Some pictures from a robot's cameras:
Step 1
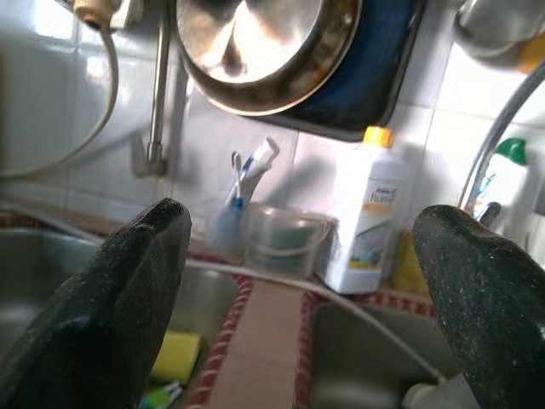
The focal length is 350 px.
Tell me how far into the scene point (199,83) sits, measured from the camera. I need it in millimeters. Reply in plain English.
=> From the viewpoint of this photo, point (199,83) is 501 mm away.
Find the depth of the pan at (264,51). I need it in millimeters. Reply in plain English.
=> The distance between the lens and the pan at (264,51) is 435 mm.
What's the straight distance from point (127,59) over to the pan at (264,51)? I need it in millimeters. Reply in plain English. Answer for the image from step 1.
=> The Euclidean distance from point (127,59) to the pan at (264,51) measures 249 mm.
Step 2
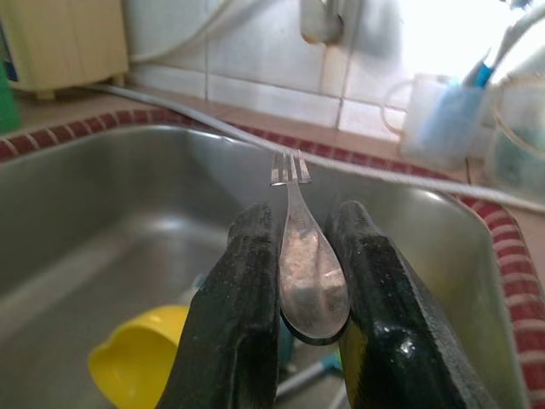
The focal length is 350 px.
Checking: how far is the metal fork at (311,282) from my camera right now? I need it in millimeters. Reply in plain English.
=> The estimated depth of the metal fork at (311,282) from the camera is 75 mm.
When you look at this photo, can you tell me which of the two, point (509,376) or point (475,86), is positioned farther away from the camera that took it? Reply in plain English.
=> Of point (509,376) and point (475,86), the one farther from the camera is point (475,86).
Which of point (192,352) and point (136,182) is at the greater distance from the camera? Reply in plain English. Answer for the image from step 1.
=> Depth comparison of point (192,352) and point (136,182): the farther is point (136,182).
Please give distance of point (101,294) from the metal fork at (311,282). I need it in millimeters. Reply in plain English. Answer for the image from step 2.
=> The vector from point (101,294) to the metal fork at (311,282) has a length of 352 mm.
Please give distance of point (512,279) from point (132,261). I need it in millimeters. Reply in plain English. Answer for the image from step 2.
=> The segment joining point (512,279) and point (132,261) has a length of 371 mm.
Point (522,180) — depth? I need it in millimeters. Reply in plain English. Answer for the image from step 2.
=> Seen from the camera, point (522,180) lies at a depth of 262 mm.
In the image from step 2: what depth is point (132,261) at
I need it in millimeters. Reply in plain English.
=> The range from the camera to point (132,261) is 407 mm.
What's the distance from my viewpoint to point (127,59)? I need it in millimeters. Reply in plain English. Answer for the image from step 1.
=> The distance from the camera to point (127,59) is 543 mm.
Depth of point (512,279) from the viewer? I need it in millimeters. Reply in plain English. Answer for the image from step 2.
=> Point (512,279) lies at roughly 204 mm from the camera.
